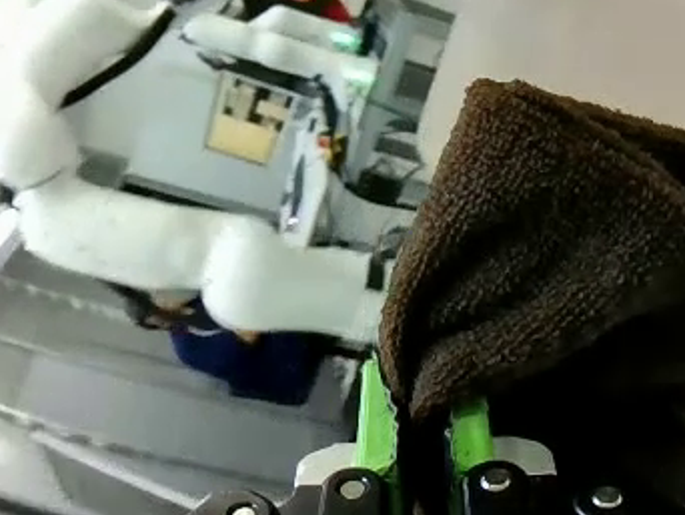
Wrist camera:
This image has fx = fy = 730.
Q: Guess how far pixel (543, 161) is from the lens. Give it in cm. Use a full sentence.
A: Measured from the camera, pixel (543, 161) is 11.6cm away.
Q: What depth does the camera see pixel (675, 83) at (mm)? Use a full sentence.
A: From where the picture was taken, pixel (675, 83) is about 439mm away.
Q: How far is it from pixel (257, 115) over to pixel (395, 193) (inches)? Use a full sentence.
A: The segment joining pixel (257, 115) and pixel (395, 193) has a length of 38.5in.
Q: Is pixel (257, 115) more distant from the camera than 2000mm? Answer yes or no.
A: Yes
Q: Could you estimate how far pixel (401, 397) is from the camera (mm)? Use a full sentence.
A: Along the camera's viewing axis, pixel (401, 397) is 129mm out.
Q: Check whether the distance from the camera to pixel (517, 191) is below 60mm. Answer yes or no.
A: No
